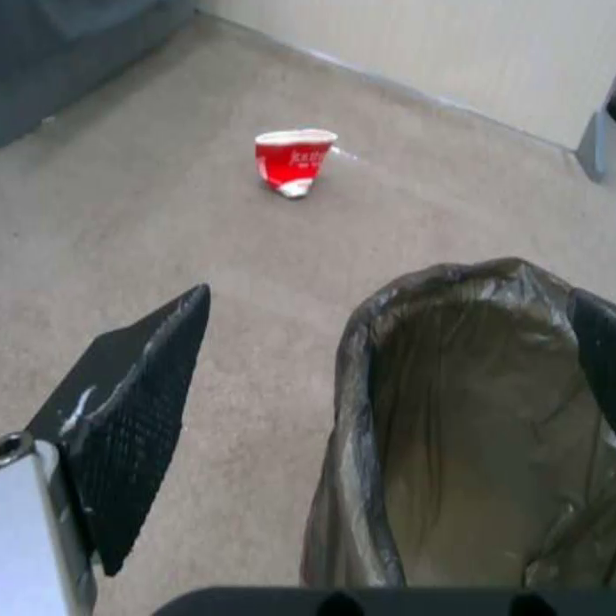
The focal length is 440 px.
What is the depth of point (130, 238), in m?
0.623
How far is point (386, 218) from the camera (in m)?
0.838
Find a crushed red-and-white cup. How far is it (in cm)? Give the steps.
Location: (288, 155)
Edges: (256, 163), (321, 163)
Size in the image = 321 - 256 = 65 px
True size ≈ 12.2 cm
Distance from the camera = focal length · true size / size in the image = 440 · 12.2 / 65 = 82.6 cm
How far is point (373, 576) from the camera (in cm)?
17.9
